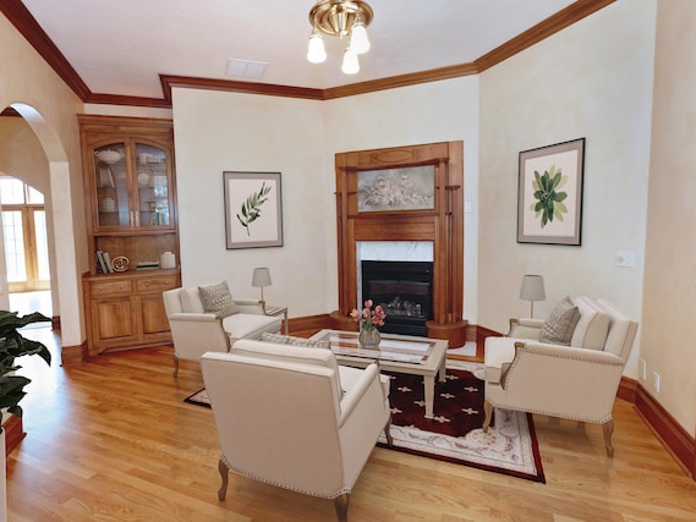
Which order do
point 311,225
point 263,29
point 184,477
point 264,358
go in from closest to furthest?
point 264,358
point 184,477
point 263,29
point 311,225

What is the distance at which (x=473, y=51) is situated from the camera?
179 inches

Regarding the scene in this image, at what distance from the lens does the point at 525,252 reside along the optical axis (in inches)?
174

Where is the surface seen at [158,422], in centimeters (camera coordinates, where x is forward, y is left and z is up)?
(320, 148, -126)

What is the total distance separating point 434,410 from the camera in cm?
337

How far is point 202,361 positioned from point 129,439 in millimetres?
1451

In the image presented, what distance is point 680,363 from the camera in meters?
2.79

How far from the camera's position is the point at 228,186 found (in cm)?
518

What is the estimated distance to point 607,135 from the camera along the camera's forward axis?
3555mm

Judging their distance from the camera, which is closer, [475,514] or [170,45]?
[475,514]

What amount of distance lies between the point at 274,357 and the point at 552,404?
6.20 feet

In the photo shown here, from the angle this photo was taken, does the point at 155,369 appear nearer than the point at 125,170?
Yes

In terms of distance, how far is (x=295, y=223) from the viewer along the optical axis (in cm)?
560

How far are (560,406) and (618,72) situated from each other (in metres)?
2.69

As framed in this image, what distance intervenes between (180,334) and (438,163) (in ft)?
11.3

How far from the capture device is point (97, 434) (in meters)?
3.03

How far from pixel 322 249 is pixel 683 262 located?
3940mm

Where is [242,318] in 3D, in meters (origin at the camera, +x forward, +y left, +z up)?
(4.40, 1.12, -0.61)

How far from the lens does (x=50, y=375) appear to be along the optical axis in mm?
4169

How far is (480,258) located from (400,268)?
0.99 metres

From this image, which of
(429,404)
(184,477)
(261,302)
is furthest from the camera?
(261,302)

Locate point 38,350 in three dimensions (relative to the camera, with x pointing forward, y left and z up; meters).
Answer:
(2.13, 1.62, -0.47)

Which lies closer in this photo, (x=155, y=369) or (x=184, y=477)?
(x=184, y=477)
